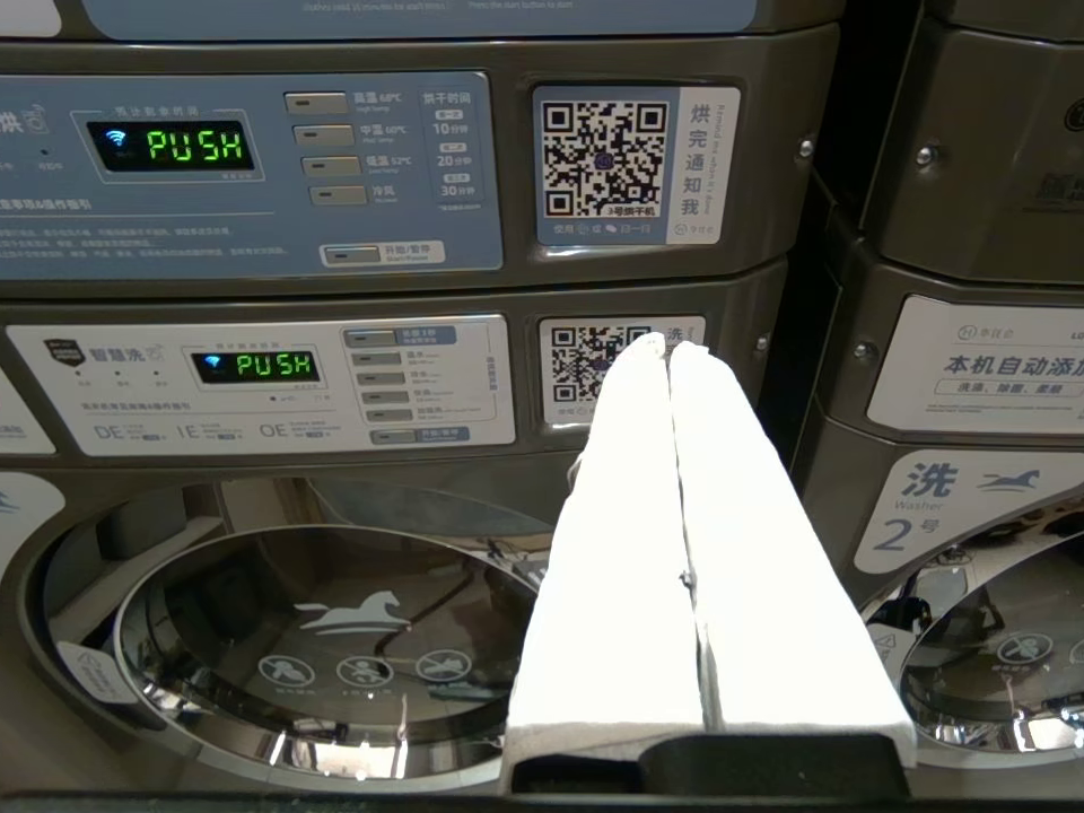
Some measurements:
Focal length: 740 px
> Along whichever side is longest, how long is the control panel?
11.1 in
